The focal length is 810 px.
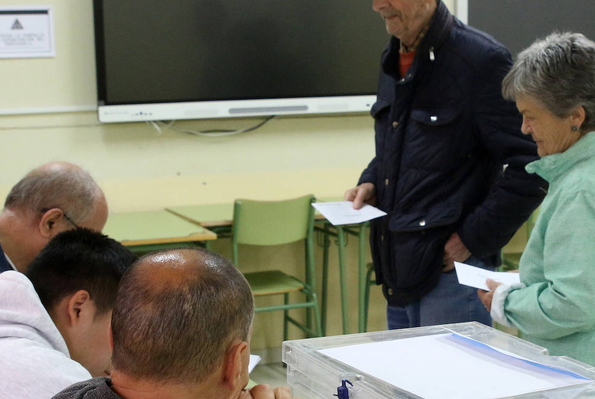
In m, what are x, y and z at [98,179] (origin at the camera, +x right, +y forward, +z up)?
(-1.05, 4.28, 0.11)

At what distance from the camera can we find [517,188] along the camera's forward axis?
2220 mm

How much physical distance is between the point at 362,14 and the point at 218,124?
1039 millimetres

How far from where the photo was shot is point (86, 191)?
80.8 inches

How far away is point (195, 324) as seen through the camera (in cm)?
89

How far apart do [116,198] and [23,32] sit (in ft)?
3.15

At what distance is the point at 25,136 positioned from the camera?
415 cm

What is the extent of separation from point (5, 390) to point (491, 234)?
1.44m

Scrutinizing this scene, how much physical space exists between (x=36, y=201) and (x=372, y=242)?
3.42ft

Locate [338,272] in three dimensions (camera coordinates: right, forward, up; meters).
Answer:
(0.24, 4.65, -0.42)

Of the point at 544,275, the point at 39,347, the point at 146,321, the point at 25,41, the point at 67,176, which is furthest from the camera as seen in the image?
the point at 25,41

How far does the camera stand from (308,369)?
43.8 inches

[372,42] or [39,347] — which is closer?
[39,347]

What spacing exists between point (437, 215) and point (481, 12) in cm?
285

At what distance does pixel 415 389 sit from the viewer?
3.11 feet

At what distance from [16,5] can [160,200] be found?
122 centimetres

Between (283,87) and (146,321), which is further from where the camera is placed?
(283,87)

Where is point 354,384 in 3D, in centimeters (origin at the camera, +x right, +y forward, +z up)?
(7, 99, -23)

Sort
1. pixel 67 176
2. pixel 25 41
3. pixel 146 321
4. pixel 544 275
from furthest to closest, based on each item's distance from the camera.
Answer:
pixel 25 41, pixel 67 176, pixel 544 275, pixel 146 321

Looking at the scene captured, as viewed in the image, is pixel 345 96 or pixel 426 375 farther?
pixel 345 96

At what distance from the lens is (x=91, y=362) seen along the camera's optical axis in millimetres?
1500

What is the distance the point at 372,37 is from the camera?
4.66 meters

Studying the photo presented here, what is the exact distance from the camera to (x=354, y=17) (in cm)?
461
